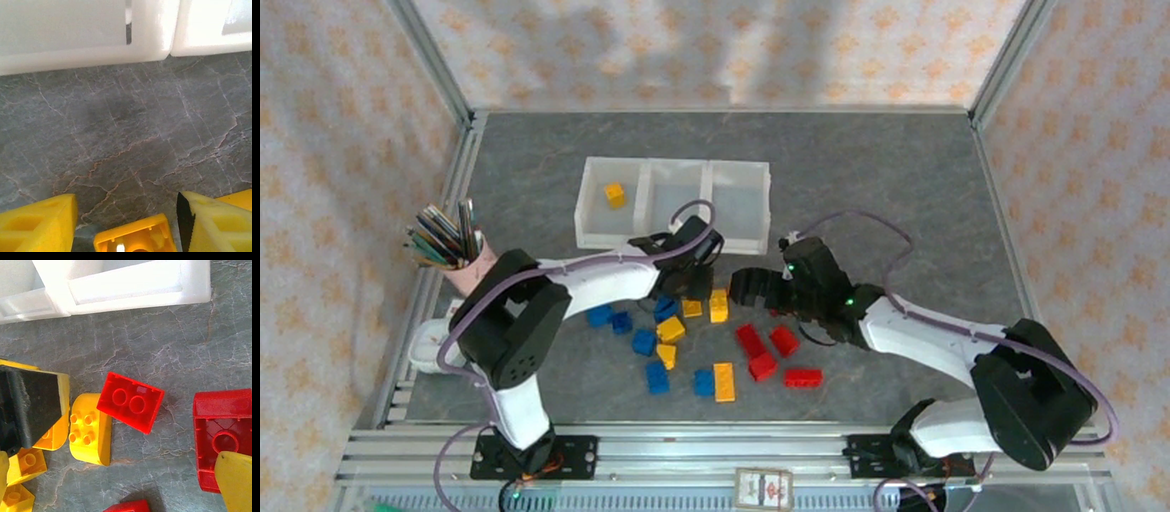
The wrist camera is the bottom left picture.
Give me the width of the rounded yellow lego at (91, 428), please. Use a full sentence.
=> The width across the rounded yellow lego at (91, 428) works out to 3.7 centimetres.
What's your best estimate of how long the rounded yellow lego at (91, 428) is? Use a full sentence.
=> The estimated length of the rounded yellow lego at (91, 428) is 5.9 centimetres.
How much is the width of the tilted red lego at (131, 400)? Use a full sentence.
=> To grasp the tilted red lego at (131, 400), the gripper must open about 3.2 centimetres.
i need the depth for the tilted red lego at (131, 400)
Use a full sentence.
=> The tilted red lego at (131, 400) lies at roughly 15.1 centimetres from the camera.
